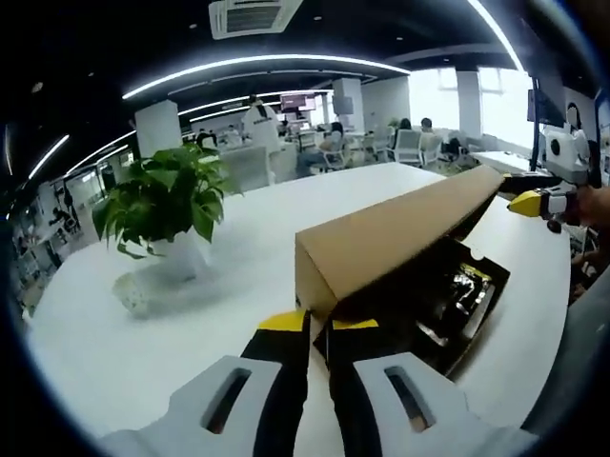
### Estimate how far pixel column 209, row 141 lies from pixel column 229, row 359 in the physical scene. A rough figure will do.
Approx. 576 cm

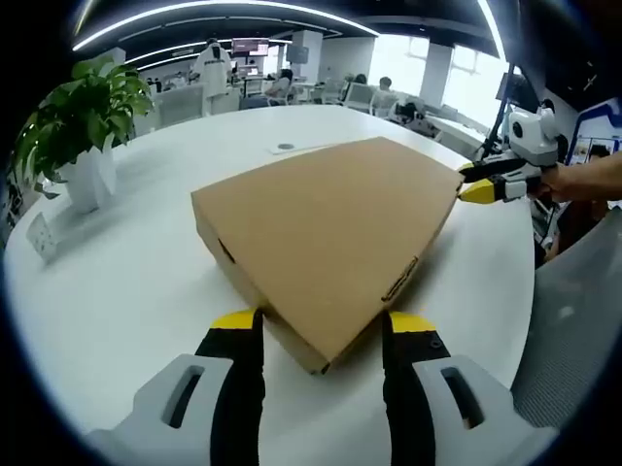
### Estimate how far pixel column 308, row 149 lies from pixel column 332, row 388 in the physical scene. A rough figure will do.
Approx. 46 cm

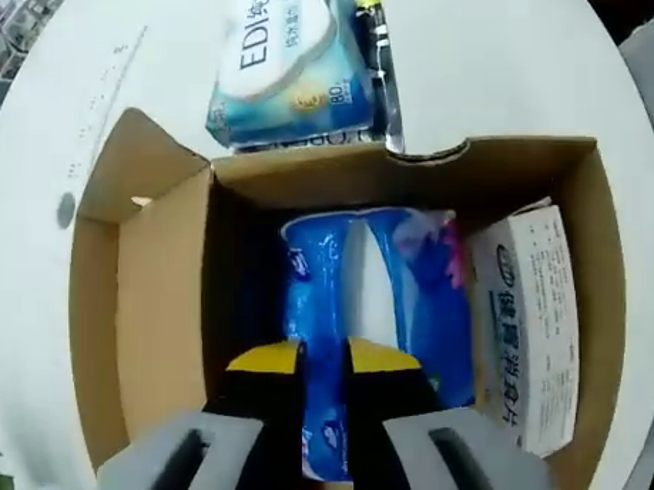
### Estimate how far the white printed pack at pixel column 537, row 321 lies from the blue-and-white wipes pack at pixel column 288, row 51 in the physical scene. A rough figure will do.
Approx. 17 cm

